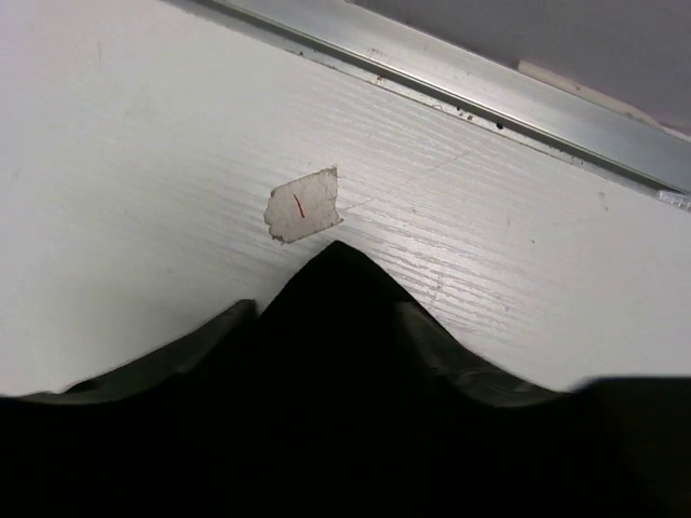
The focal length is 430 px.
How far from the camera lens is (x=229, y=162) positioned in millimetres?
151

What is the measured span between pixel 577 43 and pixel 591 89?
0.060ft

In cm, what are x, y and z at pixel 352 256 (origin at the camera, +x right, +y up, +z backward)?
(0.5, 0.2, -15.1)

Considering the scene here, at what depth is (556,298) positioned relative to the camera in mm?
155

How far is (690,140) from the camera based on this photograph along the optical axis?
163mm

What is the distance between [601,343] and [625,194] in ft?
0.183

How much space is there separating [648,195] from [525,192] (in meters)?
0.047

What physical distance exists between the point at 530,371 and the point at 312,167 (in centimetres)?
10.9

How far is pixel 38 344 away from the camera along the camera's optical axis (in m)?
0.150

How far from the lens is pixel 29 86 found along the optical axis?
0.490ft

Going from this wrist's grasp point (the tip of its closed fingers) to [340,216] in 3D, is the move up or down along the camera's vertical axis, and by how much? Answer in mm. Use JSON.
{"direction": "up", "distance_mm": 34}

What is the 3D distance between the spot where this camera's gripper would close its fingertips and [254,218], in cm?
4.1

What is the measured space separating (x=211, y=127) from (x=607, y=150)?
15.0cm

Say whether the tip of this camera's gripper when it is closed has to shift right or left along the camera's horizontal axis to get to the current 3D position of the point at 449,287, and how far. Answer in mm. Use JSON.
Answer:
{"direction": "right", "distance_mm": 46}

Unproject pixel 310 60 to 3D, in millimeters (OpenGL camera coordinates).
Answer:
(-10, 72, -151)

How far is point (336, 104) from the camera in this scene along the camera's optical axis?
0.497ft

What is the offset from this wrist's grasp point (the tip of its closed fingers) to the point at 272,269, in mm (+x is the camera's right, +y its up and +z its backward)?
(-18, 15, -3)

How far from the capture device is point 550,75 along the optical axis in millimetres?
167

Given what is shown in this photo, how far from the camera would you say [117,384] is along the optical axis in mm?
75

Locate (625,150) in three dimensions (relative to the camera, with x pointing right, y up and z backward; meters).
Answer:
(0.111, 0.043, -0.162)

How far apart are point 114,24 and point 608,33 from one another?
18.6 centimetres

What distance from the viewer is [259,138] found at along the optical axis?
152mm
